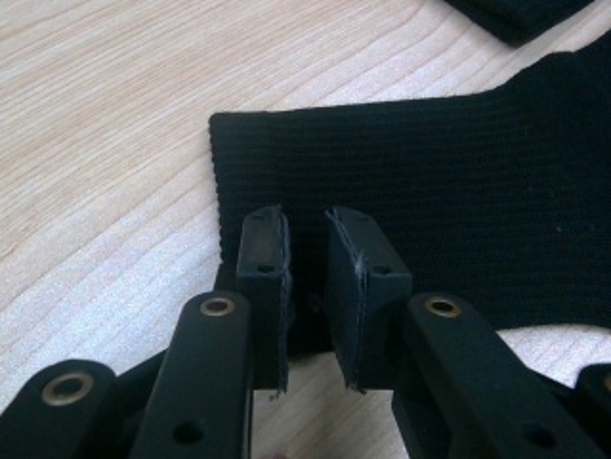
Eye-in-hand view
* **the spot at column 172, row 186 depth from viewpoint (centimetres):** 12.6
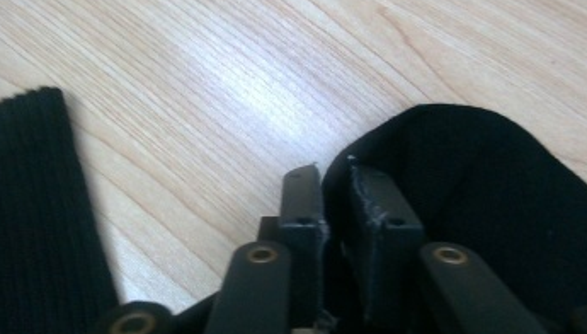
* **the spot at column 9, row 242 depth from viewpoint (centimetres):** 10.6
